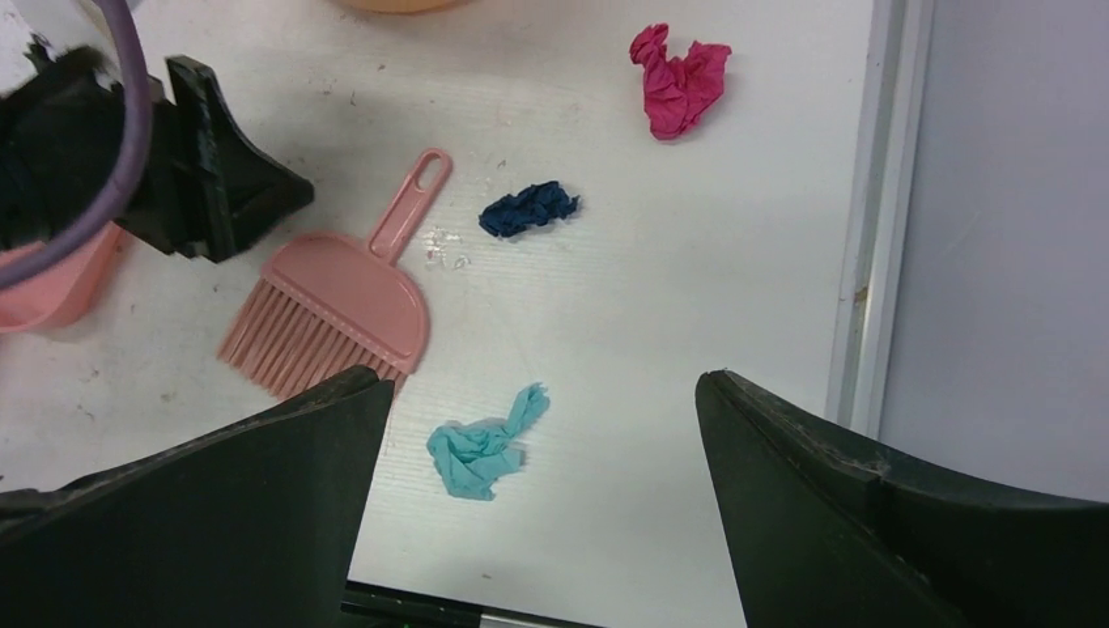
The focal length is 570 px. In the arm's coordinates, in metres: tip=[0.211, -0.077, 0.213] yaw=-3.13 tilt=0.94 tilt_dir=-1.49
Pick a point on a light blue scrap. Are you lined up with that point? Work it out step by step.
Light blue scrap: at (471, 450)
Spot straight below the gripper: (574, 364)
Gap right in the picture ~ -0.064 m
Gap up in the picture ~ -0.053 m
Picture right, in the arm's axes = (cos(yaw), sin(yaw)) = (cos(-3.13), sin(-3.13)) = (-1.000, -0.012)
Picture up, in the arm's axes = (-sin(yaw), cos(yaw)) = (0.012, -1.000)
Move = gap right * picture right + gap up * picture up = -0.064 * (-1.000, -0.012) + (-0.053) * (0.012, -1.000) = (0.063, 0.054) m
Goal = tip + move = (0.211, -0.077) + (0.063, 0.054) = (0.274, -0.023) m
Length of the move = sqrt(0.063**2 + 0.054**2) = 0.083 m
Lined up (within 0.02 m)? 0.083 >= 0.02, so no
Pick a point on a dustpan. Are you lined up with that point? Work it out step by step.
Dustpan: at (43, 304)
Spot straight below the gripper: (574, 364)
Gap right in the picture ~ -0.368 m
Gap up in the picture ~ 0.041 m
Picture right, in the arm's axes = (cos(yaw), sin(yaw)) = (cos(-3.13), sin(-3.13)) = (-1.000, -0.012)
Picture up, in the arm's axes = (-sin(yaw), cos(yaw)) = (0.012, -1.000)
Move = gap right * picture right + gap up * picture up = -0.368 * (-1.000, -0.012) + 0.041 * (0.012, -1.000) = (0.368, -0.037) m
Goal = tip + move = (0.211, -0.077) + (0.368, -0.037) = (0.579, -0.114) m
Length of the move = sqrt(0.368**2 + (-0.037)**2) = 0.370 m
Lined up (within 0.02 m)? 0.370 >= 0.02, so no
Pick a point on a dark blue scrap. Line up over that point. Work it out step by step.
Dark blue scrap: at (525, 209)
Spot straight below the gripper: (574, 364)
Gap right in the picture ~ -0.029 m
Gap up in the picture ~ 0.095 m
Picture right, in the arm's axes = (cos(yaw), sin(yaw)) = (cos(-3.13), sin(-3.13)) = (-1.000, -0.012)
Picture up, in the arm's axes = (-sin(yaw), cos(yaw)) = (0.012, -1.000)
Move = gap right * picture right + gap up * picture up = -0.029 * (-1.000, -0.012) + 0.095 * (0.012, -1.000) = (0.030, -0.095) m
Goal = tip + move = (0.211, -0.077) + (0.030, -0.095) = (0.241, -0.172) m
Length of the move = sqrt(0.030**2 + (-0.095)**2) = 0.100 m
Lined up already (within 0.02 m)? 0.100 >= 0.02, so no
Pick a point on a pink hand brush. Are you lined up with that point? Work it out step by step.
Pink hand brush: at (332, 314)
Spot straight below the gripper: (574, 364)
Gap right in the picture ~ -0.157 m
Gap up in the picture ~ 0.032 m
Picture right, in the arm's axes = (cos(yaw), sin(yaw)) = (cos(-3.13), sin(-3.13)) = (-1.000, -0.012)
Picture up, in the arm's axes = (-sin(yaw), cos(yaw)) = (0.012, -1.000)
Move = gap right * picture right + gap up * picture up = -0.157 * (-1.000, -0.012) + 0.032 * (0.012, -1.000) = (0.157, -0.030) m
Goal = tip + move = (0.211, -0.077) + (0.157, -0.030) = (0.368, -0.107) m
Length of the move = sqrt(0.157**2 + (-0.030)**2) = 0.160 m
Lined up (within 0.02 m)? 0.160 >= 0.02, so no
